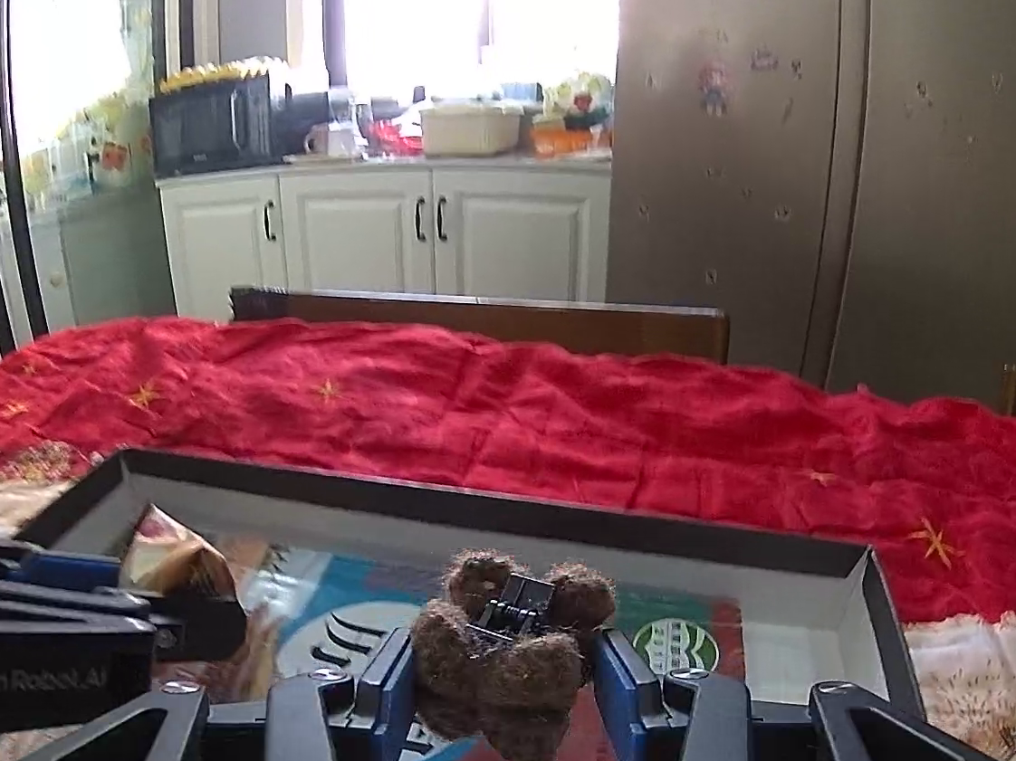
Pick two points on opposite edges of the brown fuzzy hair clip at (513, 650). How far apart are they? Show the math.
Actual size: about 3.6 cm
Edges: (419, 614), (586, 679)
Size in the image = sqrt((586 - 419)^2 + (679 - 614)^2) = 179 px
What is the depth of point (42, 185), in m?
1.424
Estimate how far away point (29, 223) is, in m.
1.381
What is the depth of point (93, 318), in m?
1.799
